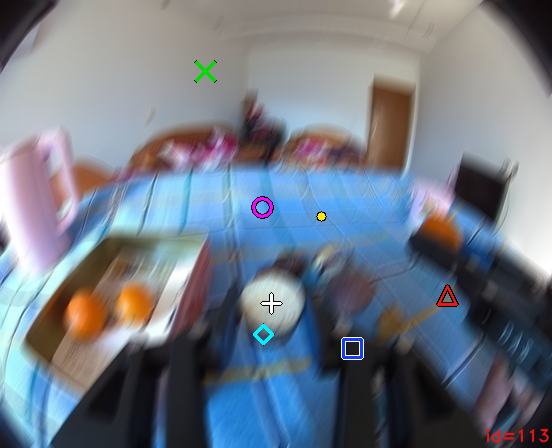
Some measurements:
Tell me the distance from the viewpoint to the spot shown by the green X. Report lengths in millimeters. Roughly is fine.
2553mm

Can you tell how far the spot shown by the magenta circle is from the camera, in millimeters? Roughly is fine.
364mm

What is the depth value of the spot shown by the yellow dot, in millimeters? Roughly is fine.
374mm

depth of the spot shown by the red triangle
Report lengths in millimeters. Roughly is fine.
191mm

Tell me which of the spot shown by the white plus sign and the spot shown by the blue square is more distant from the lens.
The spot shown by the white plus sign

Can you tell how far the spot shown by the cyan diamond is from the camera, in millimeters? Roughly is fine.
97mm

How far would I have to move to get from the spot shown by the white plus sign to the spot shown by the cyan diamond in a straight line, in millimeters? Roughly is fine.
16mm

